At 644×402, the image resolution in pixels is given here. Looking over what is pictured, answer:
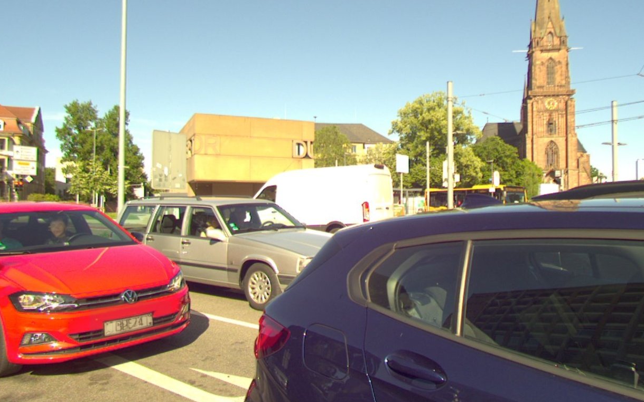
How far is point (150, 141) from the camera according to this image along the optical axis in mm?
14404

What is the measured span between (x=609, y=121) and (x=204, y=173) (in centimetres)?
2630

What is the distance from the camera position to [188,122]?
40764mm

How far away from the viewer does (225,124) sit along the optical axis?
126ft

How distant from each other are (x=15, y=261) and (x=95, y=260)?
64cm

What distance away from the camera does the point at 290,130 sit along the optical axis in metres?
40.2

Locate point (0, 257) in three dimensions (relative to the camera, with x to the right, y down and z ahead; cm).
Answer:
(-279, 48, 467)

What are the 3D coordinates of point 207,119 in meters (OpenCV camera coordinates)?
(-8.19, -5.72, 37.91)

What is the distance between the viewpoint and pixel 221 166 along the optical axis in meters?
38.3

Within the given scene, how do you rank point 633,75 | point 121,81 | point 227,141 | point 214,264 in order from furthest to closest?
point 227,141, point 633,75, point 121,81, point 214,264

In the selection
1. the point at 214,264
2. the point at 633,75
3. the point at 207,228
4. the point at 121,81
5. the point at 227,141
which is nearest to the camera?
the point at 214,264

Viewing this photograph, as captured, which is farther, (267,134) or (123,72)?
(267,134)

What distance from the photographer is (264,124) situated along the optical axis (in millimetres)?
39494

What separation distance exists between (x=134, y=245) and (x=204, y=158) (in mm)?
33068

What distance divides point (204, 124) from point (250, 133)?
11.1ft

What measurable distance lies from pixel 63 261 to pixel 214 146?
112 ft

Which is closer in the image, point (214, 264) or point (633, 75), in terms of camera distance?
point (214, 264)

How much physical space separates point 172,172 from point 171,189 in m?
0.47

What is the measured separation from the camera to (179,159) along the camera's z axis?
1533cm

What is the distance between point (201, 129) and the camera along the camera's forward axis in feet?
124

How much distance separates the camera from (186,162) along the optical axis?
614 inches

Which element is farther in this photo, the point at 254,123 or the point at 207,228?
the point at 254,123

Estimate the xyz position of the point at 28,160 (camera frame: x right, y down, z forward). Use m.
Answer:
(-24.91, -3.40, 45.34)
